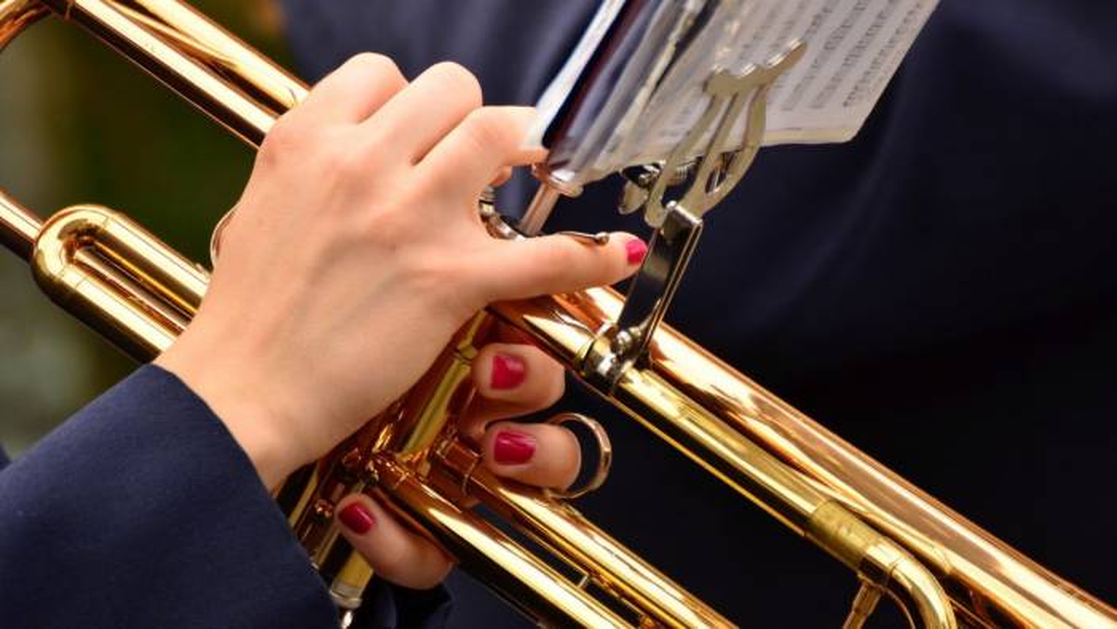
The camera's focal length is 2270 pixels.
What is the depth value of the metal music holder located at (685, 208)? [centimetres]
~66.5cm
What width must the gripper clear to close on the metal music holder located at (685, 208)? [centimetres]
~4.7cm
